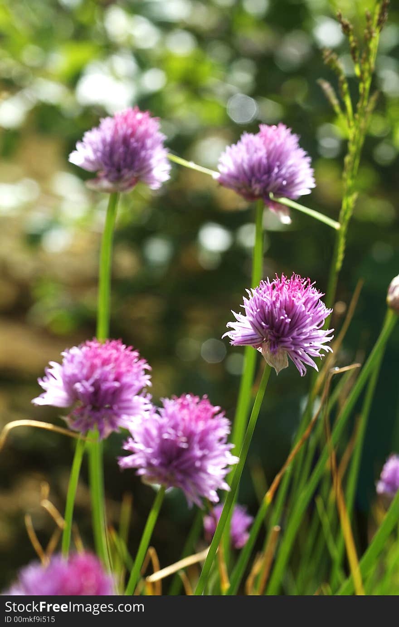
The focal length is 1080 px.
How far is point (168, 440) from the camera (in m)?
0.263
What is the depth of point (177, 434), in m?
0.264
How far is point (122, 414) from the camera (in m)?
0.264
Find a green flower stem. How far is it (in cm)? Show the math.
Position in the image: (101, 336)
Endpoints: (101, 559), (111, 195)
Size in the image = √((111 - 101)² + (559 - 195)²) = 364 px
Actual size ≈ 11.0 cm
Distance = focal length × actual size / size in the image = 1080 × 11.0 / 364 = 32.6 cm
